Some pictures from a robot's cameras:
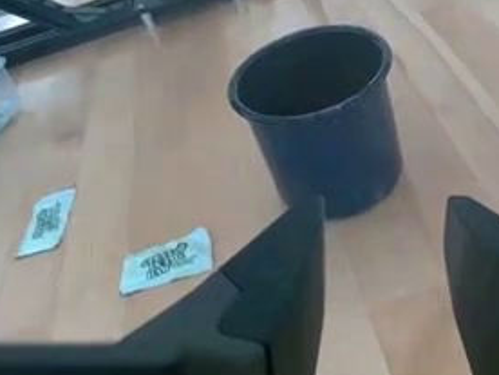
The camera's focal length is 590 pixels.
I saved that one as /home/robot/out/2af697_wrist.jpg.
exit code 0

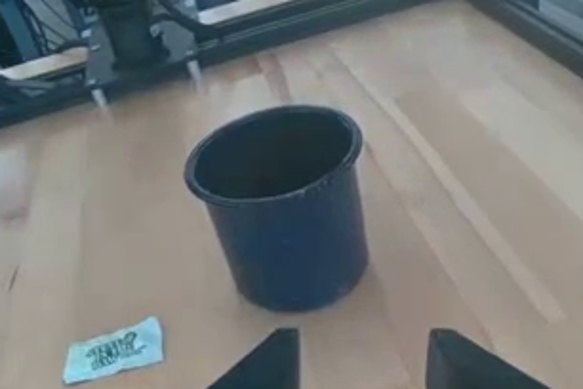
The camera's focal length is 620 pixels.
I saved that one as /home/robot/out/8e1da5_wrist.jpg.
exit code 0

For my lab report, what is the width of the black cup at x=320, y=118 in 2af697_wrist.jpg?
approx. 0.083 m

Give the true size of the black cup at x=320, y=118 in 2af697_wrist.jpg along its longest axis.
approx. 0.127 m

